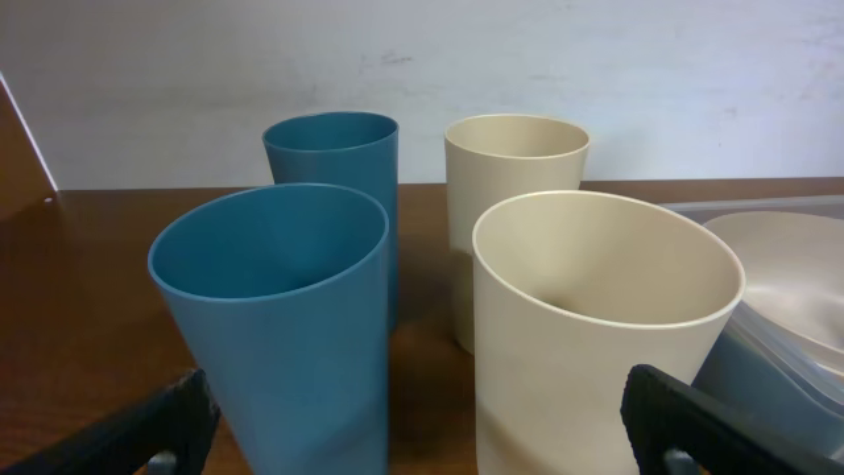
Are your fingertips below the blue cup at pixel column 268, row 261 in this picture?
yes

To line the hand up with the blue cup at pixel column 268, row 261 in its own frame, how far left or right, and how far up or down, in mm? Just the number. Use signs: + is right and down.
-75, 30

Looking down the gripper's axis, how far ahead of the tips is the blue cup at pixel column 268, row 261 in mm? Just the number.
111

